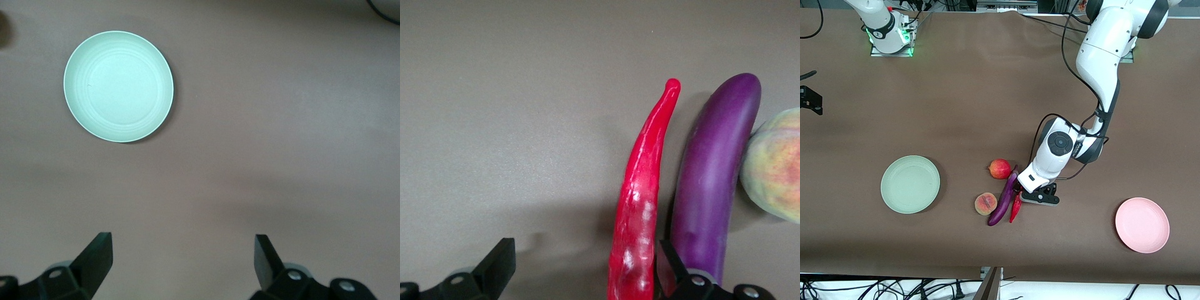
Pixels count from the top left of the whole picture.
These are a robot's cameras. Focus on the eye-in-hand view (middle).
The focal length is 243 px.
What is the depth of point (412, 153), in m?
0.175
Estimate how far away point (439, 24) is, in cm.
19.3
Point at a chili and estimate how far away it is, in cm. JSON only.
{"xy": [647, 188], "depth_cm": 16.6}
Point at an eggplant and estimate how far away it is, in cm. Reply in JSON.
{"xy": [712, 175], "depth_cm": 16.1}
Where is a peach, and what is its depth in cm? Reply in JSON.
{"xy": [775, 166], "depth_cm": 14.8}
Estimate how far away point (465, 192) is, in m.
0.175
